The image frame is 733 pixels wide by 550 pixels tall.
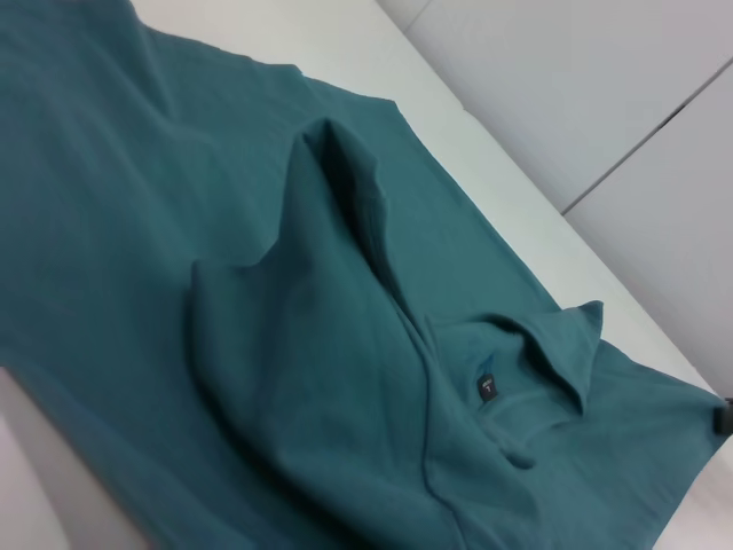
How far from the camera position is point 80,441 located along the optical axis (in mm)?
218

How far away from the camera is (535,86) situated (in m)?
1.004

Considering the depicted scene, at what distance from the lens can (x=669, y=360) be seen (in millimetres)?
815

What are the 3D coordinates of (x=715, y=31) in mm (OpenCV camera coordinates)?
(444, -310, 877)

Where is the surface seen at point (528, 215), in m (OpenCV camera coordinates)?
(0.201, -0.076, 0.830)

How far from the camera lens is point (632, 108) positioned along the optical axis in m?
0.935

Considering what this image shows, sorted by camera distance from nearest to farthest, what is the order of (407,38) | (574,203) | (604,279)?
(604,279)
(574,203)
(407,38)

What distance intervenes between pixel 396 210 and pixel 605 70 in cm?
56.4

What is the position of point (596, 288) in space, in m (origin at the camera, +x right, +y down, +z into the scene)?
(0.274, 0.010, 0.809)

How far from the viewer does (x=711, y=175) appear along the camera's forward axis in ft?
2.913

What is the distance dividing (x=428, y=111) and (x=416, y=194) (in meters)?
0.287

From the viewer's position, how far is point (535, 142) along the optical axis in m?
1.008

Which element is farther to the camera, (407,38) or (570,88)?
(407,38)

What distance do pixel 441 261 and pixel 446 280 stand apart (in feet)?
0.074

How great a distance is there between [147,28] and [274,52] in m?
0.166

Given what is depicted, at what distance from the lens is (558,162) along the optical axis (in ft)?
3.254

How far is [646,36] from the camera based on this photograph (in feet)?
3.019

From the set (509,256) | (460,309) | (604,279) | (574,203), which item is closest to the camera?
(460,309)

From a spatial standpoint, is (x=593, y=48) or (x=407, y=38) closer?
(x=593, y=48)

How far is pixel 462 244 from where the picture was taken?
0.582 m

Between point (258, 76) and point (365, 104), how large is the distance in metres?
0.158

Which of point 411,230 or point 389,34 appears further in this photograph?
point 389,34

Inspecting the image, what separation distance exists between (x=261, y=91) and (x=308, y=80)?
0.290ft
